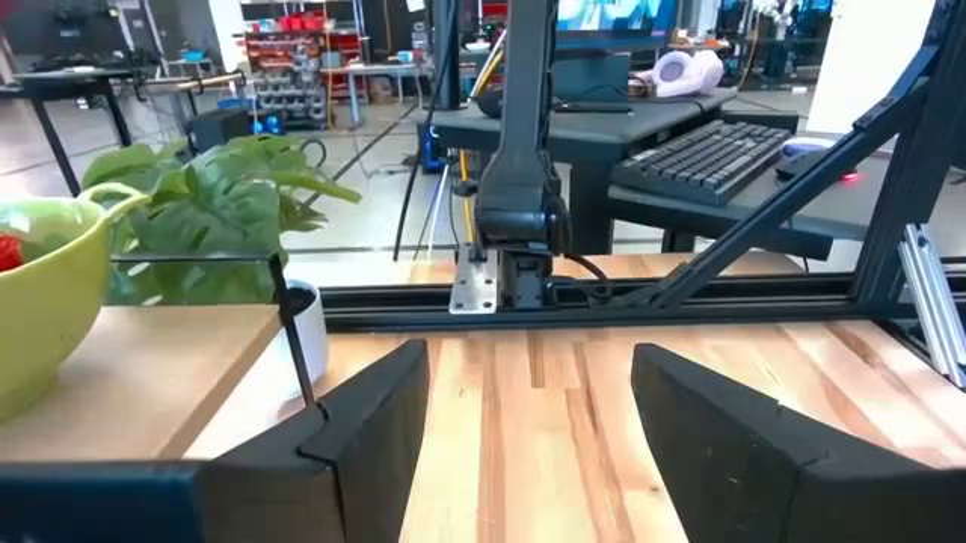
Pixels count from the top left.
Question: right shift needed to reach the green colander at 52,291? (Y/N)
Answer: N

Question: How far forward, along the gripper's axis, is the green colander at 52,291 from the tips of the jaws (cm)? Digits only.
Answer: 7.4

